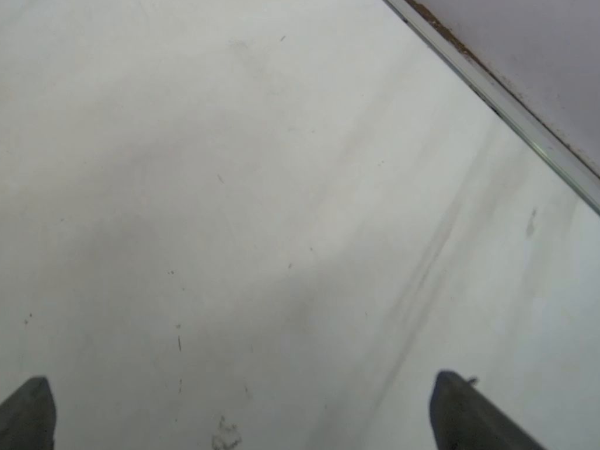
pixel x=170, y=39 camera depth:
8.9 in
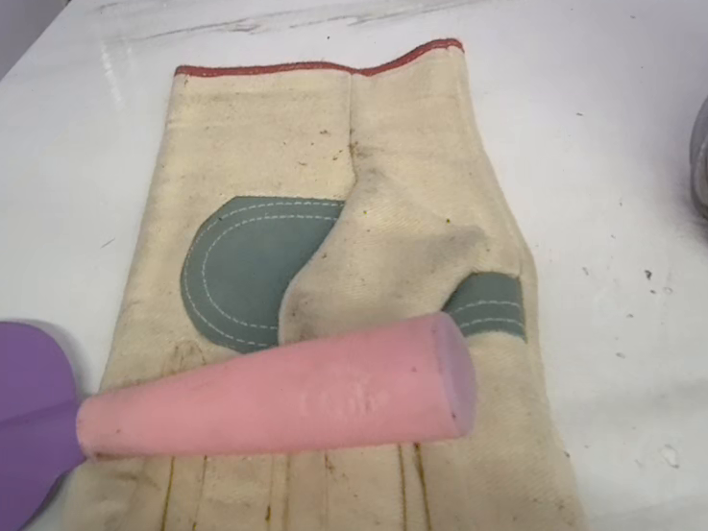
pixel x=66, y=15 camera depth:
13.9 in
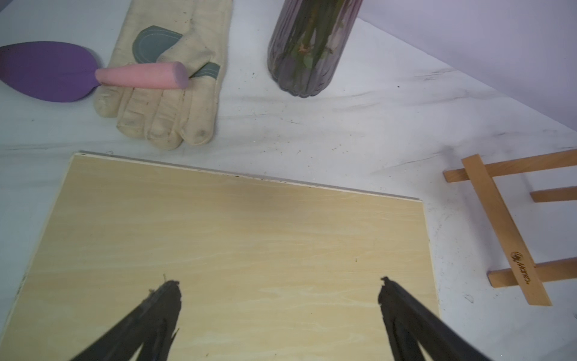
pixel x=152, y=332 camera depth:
3.0 in
